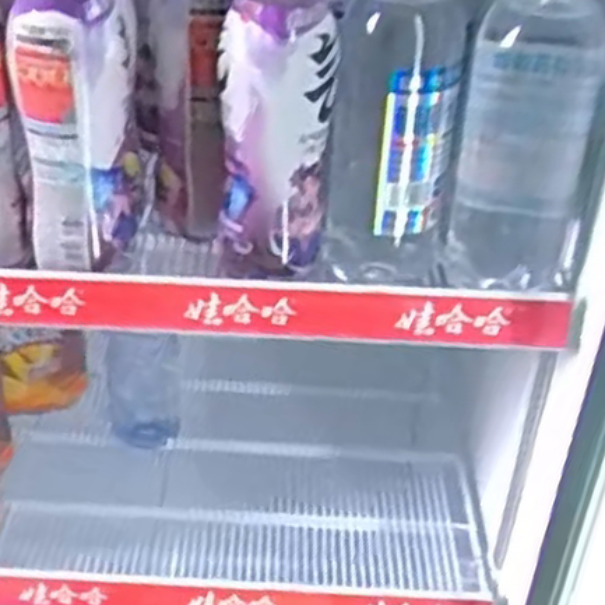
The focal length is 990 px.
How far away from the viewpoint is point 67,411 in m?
0.90

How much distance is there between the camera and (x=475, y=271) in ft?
2.15

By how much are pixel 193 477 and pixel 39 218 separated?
41.3cm

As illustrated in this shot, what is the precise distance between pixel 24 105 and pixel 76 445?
439 mm

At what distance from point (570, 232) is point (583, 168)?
0.05 metres

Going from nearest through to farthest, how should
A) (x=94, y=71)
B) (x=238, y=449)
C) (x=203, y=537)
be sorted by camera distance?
(x=94, y=71) → (x=203, y=537) → (x=238, y=449)

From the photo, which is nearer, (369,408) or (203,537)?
(203,537)

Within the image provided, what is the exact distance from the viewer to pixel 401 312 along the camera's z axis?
1.930 ft

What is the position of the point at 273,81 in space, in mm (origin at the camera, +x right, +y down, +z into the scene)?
(-16, -118, 539)

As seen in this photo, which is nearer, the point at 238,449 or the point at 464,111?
the point at 464,111

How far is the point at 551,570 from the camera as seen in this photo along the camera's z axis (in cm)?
61.8

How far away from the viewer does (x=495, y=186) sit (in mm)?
619

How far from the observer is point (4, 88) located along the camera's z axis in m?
0.55

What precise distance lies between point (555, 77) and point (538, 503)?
1.089 ft

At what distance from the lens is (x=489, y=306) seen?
0.59 m

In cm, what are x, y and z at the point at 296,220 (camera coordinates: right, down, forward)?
(-0.3, -4.8, 58.4)

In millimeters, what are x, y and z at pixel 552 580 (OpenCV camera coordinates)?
(157, 174, 617)

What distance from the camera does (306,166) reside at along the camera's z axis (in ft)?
1.86

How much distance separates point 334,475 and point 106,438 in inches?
8.40

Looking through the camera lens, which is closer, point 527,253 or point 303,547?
point 527,253

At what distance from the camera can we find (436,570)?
2.643ft

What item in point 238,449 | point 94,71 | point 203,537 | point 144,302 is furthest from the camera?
point 238,449

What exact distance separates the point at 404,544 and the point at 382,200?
1.169 ft
